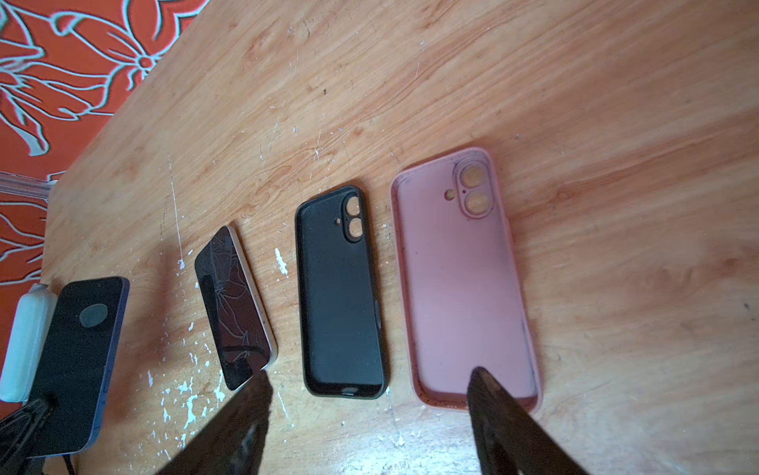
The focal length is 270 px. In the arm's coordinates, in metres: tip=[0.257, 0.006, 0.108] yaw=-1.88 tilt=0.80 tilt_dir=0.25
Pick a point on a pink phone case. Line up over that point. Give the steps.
Pink phone case: at (467, 330)
Spot straight below the gripper: (440, 340)
Offset right in the image ≈ 0.018 m
Offset up in the image ≈ 0.007 m
Image right, in the arm's axes = (cos(yaw), sin(yaw)) = (cos(-1.88), sin(-1.88)) = (-0.304, -0.953)
Image up, in the arm's axes = (-sin(yaw), cos(yaw)) = (0.953, -0.304)
Move = offset right × image right + offset up × image up = 0.018 × (-0.304, -0.953) + 0.007 × (0.953, -0.304) = (0.001, -0.019) m
Target = tip + move = (0.257, 0.006) + (0.001, -0.019) = (0.258, -0.013) m
Distance to move = √(0.001² + (-0.019)²) = 0.019 m
Already lined up (within 0.02 m)? 0.019 < 0.02, so yes
